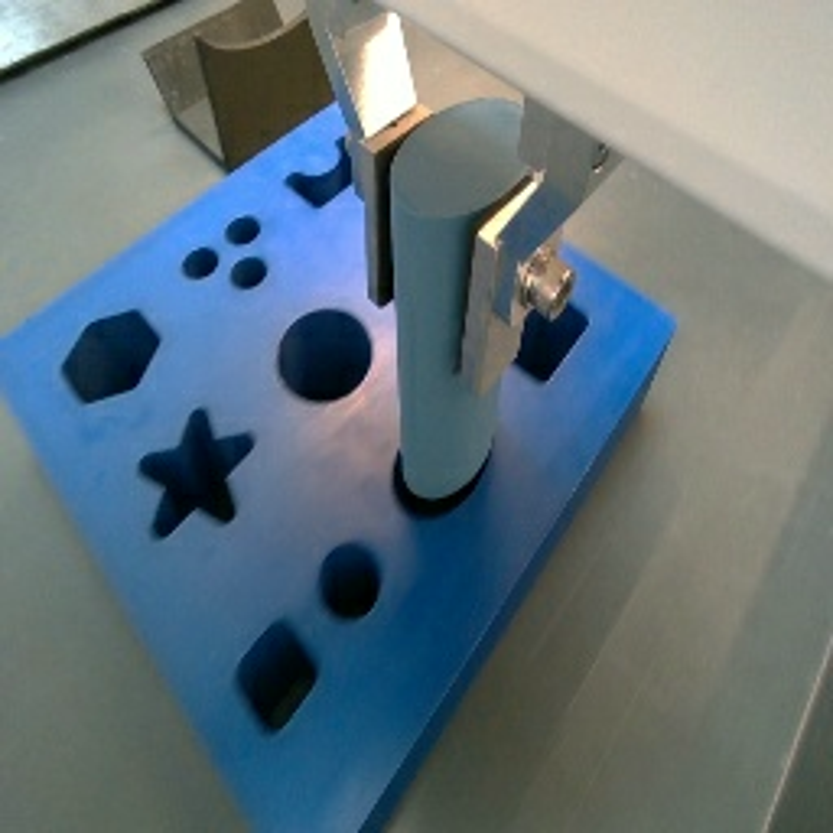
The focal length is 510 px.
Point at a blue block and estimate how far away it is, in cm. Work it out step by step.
Position in the image: (222, 447)
Endpoints: (45, 309), (515, 600)
Size in pixels = sqrt((515 - 45)**2 + (600 - 309)**2) = 553 px
Actual size ~ 23.7 cm
Depth = focal length * actual size / size in pixels = 510 * 23.7 / 553 = 21.9 cm
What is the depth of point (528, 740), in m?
0.202
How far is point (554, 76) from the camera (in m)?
0.070
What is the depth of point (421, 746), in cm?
17.1
